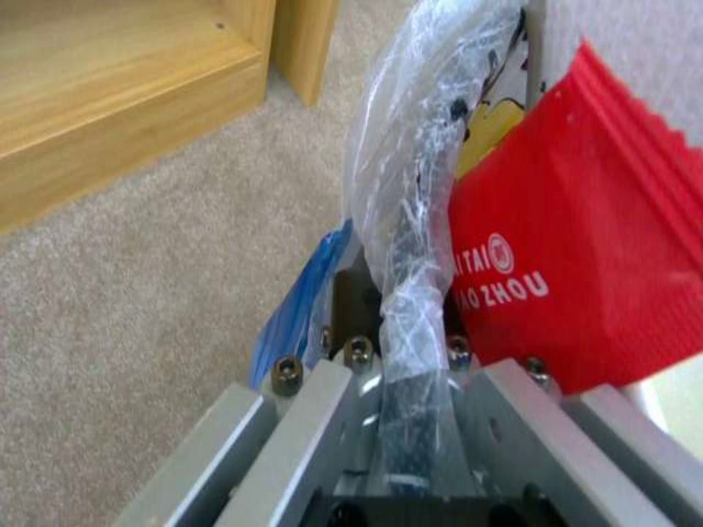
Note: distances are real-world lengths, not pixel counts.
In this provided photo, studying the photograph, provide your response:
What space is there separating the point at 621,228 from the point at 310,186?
597 mm

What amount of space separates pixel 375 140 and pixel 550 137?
59 mm

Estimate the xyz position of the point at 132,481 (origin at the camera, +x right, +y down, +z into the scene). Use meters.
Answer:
(-0.236, 0.175, 0.384)

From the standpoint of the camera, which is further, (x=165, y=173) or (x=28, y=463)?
(x=165, y=173)

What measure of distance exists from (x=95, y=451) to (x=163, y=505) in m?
0.423

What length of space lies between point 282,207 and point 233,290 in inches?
5.69

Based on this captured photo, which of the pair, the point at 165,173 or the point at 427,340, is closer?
the point at 427,340

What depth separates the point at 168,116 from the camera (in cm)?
53.1

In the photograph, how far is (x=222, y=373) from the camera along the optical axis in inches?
18.18

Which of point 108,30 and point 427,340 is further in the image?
point 108,30

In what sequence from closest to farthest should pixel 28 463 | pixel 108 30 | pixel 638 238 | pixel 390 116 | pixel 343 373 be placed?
pixel 638 238 → pixel 343 373 → pixel 390 116 → pixel 28 463 → pixel 108 30

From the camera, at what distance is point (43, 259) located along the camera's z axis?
0.446 m

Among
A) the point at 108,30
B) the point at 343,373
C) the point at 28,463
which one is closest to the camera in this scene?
the point at 343,373

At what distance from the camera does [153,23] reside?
1.826 ft

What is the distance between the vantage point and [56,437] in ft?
1.239

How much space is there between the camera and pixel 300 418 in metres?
0.077

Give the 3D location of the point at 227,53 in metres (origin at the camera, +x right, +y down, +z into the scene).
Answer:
(-0.206, -0.265, 0.596)

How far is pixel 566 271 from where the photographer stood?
3.20 inches

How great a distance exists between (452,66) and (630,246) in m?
0.058

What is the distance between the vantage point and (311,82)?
2.329ft

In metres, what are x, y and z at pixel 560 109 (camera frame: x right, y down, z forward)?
(0.042, -0.023, 0.072)

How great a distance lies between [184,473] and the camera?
0.218 feet

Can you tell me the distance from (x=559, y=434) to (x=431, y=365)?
0.031 m
